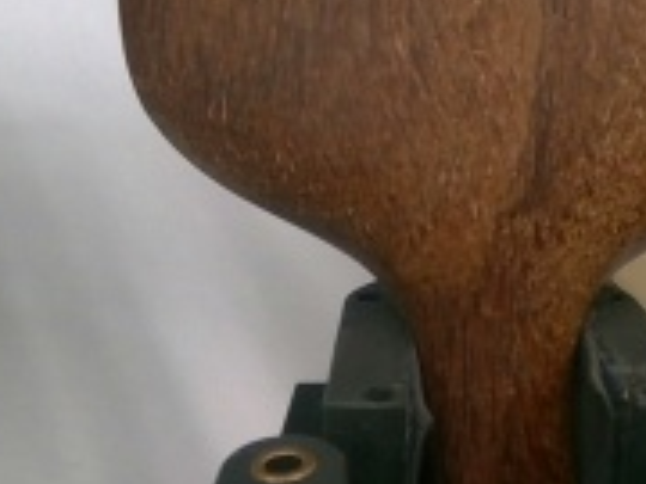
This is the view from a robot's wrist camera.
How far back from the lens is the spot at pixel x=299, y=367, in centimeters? approx. 21.3 centimeters
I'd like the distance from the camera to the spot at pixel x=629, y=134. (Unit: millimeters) approx. 79 millimeters
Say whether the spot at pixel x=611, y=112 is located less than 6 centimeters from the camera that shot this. no
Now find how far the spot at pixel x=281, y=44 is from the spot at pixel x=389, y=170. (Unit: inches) approx. 0.7 inches
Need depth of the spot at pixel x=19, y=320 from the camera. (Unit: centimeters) approx. 21.8 centimeters
